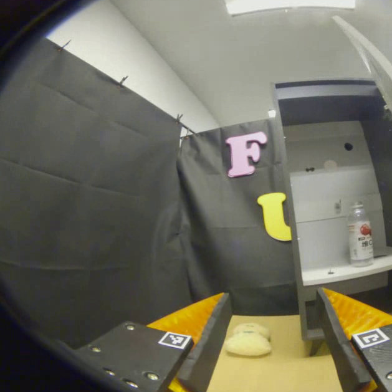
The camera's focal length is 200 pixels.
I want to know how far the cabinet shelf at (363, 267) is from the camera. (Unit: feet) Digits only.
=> 1.2
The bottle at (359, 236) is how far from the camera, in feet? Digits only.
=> 1.3
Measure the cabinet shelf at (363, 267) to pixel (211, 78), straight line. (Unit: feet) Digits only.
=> 9.0
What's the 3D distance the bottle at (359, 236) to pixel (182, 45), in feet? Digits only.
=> 8.2
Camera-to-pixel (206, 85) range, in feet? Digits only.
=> 7.8
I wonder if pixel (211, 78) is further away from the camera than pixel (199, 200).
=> Yes.
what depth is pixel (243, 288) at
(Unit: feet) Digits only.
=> 3.3
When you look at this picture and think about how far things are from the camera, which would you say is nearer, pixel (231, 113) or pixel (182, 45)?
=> pixel (182, 45)
